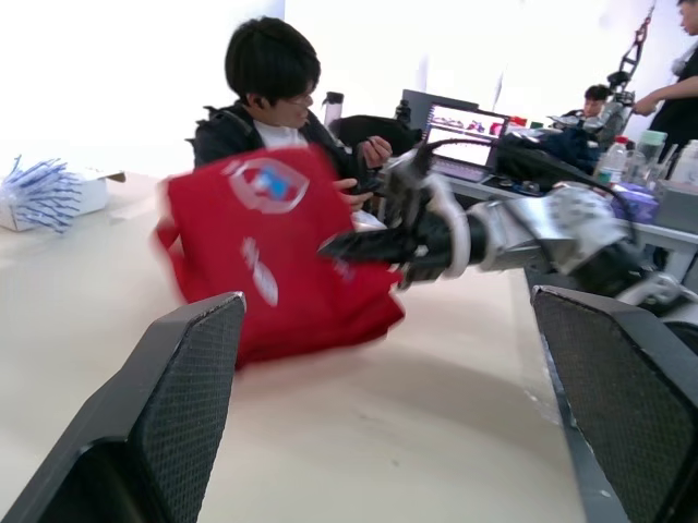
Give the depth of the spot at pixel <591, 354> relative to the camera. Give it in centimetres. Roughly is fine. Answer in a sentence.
From the viewpoint of this photo, the spot at pixel <591, 354> is 8 cm away.
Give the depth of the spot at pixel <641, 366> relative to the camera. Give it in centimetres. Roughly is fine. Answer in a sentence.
From the viewpoint of this photo, the spot at pixel <641, 366> is 7 cm away.
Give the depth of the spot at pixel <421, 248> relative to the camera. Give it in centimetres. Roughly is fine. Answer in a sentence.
From the viewpoint of this photo, the spot at pixel <421, 248> is 36 cm away.
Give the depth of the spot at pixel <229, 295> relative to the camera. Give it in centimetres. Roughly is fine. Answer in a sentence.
From the viewpoint of this photo, the spot at pixel <229, 295> is 10 cm away.
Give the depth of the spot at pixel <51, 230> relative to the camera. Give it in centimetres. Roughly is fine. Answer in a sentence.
From the viewpoint of this photo, the spot at pixel <51, 230> is 53 cm away.
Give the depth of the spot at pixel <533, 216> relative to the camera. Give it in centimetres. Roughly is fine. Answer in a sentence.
From the viewpoint of this photo, the spot at pixel <533, 216> is 39 cm away.
